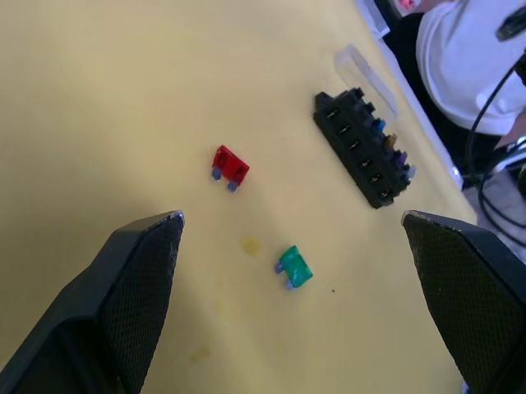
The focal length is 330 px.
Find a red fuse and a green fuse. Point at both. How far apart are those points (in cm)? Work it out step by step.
Red fuse: at (231, 167), depth ≈ 14.9 cm
Green fuse: at (294, 265), depth ≈ 15.1 cm
Gap across the image ≈ 5.4 cm
Depth gap = 15.1 - 14.9 = 0.2 cm
Distance = sqrt(gap across the image^2 + depth gap^2) = sqrt(5.4^2 + 0.2^2) = 5.4 cm
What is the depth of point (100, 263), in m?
0.065
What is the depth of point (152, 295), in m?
0.075
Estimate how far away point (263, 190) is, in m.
0.167
